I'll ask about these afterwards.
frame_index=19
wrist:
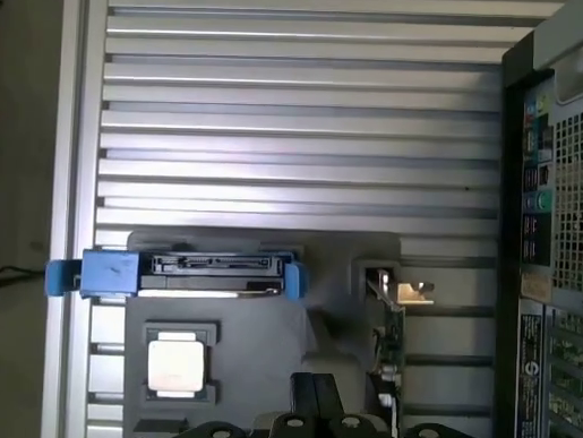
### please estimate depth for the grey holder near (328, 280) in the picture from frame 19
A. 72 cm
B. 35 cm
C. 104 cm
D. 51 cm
B

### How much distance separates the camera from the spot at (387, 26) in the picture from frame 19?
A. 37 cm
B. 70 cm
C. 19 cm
A

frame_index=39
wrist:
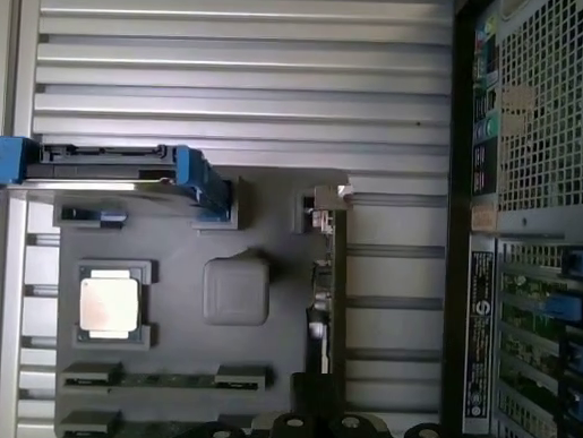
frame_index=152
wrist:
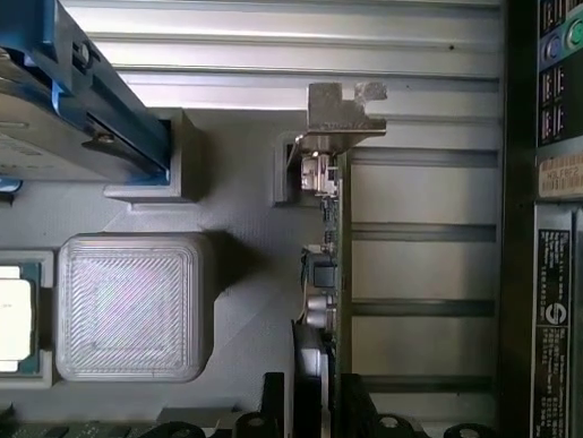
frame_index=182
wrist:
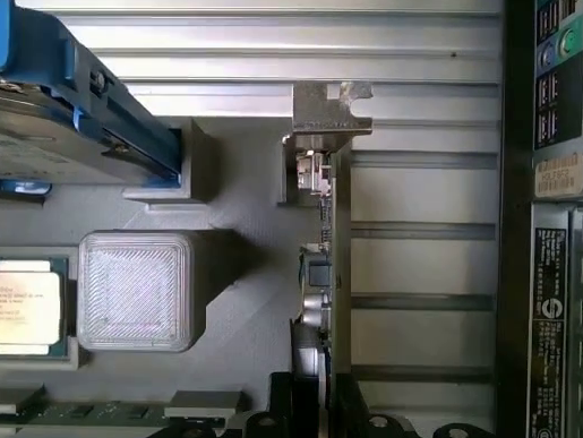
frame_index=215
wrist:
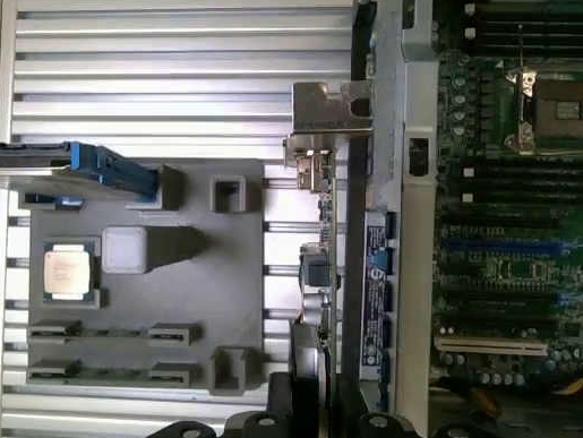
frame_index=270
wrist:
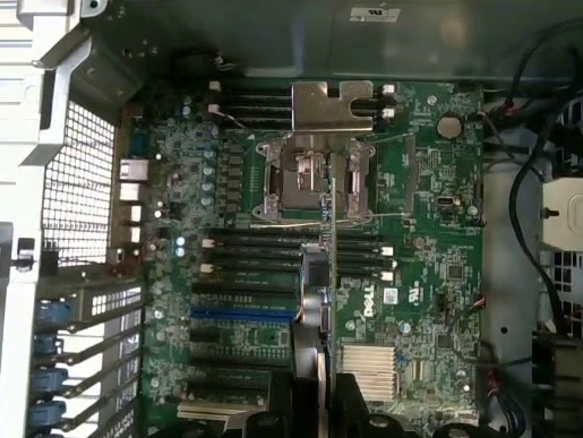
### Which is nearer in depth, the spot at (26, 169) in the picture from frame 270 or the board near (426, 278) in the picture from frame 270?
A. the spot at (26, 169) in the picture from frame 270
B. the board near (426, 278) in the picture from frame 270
A

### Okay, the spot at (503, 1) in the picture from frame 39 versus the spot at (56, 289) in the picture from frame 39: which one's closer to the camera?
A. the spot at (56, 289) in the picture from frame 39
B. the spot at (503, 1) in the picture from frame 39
B

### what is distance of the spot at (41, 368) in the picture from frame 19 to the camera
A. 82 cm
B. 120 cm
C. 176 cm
B

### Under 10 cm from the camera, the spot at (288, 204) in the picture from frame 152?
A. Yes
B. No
B

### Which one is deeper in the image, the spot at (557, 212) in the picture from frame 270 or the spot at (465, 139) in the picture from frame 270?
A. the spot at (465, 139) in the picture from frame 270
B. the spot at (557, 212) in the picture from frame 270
A

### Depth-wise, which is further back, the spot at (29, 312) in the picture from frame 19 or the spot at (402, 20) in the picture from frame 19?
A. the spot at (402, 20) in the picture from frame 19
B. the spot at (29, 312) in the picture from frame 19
B

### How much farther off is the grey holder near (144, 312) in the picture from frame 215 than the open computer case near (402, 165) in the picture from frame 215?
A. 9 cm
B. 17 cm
B

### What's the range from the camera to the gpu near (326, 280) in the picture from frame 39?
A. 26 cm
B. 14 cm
A

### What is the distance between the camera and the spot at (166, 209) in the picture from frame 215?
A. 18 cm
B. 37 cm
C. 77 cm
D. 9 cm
B

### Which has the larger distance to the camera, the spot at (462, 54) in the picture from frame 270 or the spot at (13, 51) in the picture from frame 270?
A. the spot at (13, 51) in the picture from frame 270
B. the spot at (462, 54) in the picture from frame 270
A

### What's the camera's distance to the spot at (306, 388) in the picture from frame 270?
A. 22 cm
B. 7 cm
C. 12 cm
C

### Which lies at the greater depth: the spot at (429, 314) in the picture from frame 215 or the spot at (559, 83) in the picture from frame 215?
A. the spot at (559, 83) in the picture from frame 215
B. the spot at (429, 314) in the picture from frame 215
A

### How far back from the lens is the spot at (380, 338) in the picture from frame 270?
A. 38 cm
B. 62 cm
A

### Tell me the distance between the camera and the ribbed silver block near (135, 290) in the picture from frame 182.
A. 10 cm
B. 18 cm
A

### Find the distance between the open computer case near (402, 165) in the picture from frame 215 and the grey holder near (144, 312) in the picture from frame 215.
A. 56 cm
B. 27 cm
B

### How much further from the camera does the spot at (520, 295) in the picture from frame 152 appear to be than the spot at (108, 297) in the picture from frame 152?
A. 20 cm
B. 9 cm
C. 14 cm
C

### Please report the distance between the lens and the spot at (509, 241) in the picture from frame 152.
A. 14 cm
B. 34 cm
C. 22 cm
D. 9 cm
C

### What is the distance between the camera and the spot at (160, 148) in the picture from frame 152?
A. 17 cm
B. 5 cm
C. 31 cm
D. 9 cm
A

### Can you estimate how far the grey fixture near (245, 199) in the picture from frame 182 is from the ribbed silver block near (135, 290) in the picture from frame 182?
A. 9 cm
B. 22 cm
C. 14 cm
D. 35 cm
C

